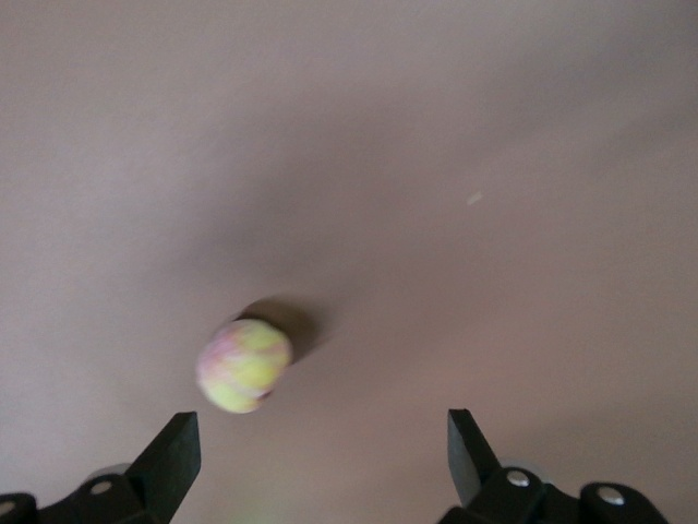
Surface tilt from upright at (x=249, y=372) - 55°
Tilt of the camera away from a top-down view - 29°
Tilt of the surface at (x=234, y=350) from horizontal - 54°
